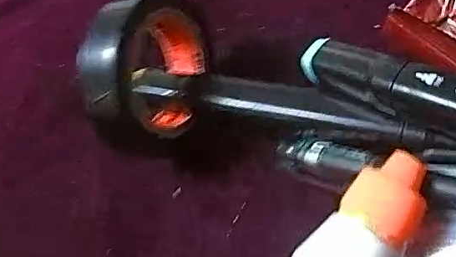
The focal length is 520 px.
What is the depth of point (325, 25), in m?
0.200
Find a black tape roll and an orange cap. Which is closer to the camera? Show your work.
Black tape roll: at (149, 28), depth ≈ 16.8 cm
Orange cap: at (382, 197), depth ≈ 12.3 cm
Compare the depths: 12.3 < 16.8
Closer to the camera: orange cap
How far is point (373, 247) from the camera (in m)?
0.119
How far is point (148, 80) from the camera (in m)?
0.181
